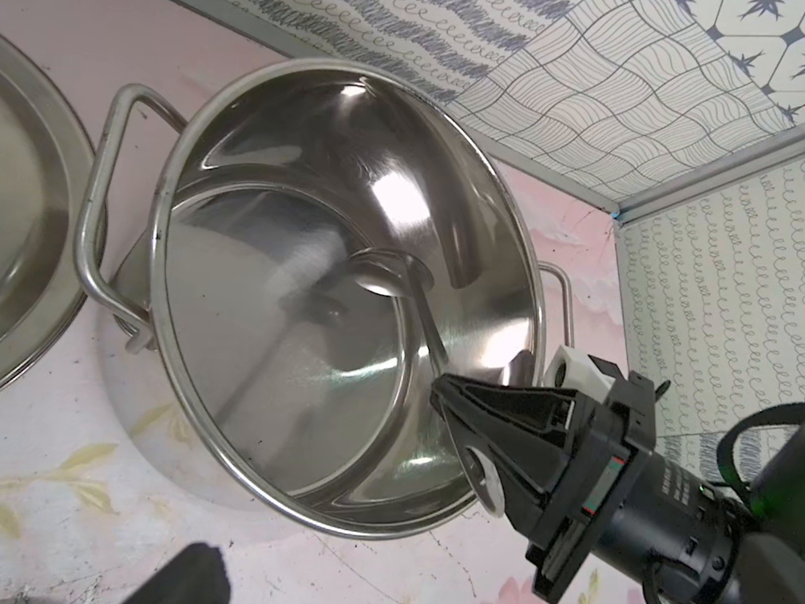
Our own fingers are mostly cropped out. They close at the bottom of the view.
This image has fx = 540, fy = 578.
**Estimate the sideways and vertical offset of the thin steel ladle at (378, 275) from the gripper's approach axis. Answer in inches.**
Left 3.8 in, down 5.7 in

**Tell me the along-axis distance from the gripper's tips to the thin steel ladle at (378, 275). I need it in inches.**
About 15.1 in

